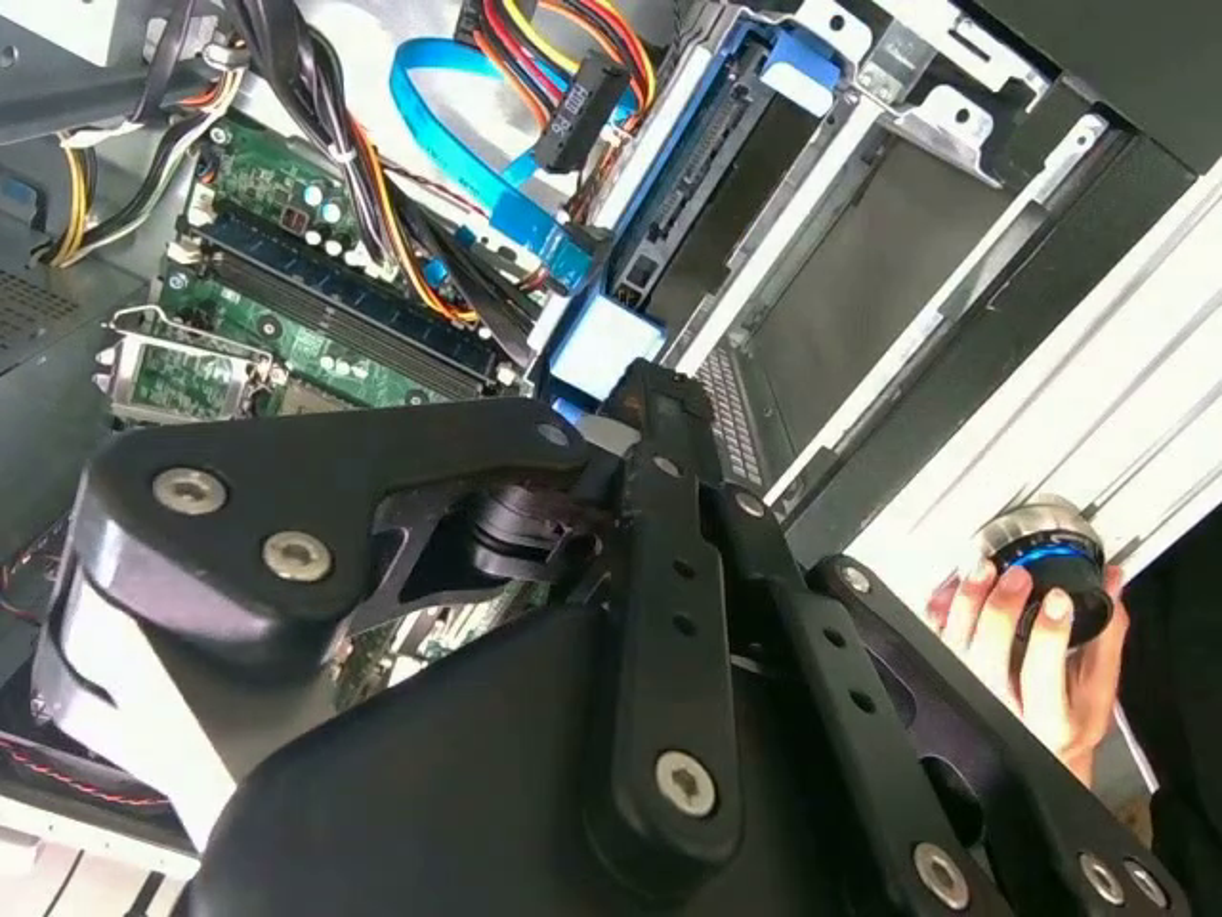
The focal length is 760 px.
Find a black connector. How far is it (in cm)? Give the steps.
Location: (577, 111)
Edge pixels: (550, 172), (611, 62)
Size in pixels = √((611 - 550)² + (172 - 62)²) = 126 px
Physical size ≈ 2.4 cm
Distance = focal length × physical size / size in pixels = 760 × 2.4 / 126 = 14.5 cm
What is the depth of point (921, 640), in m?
0.109
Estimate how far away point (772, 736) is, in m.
0.083
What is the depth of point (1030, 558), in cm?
40.4
